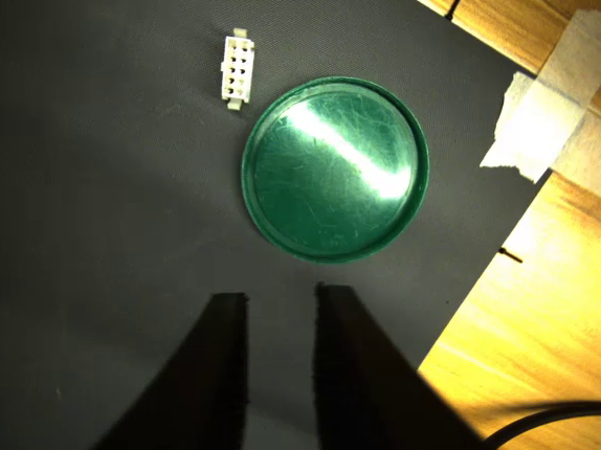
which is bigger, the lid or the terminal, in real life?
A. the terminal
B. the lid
B.
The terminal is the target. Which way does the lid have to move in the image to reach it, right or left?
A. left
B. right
A.
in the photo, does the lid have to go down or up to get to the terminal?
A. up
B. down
A.
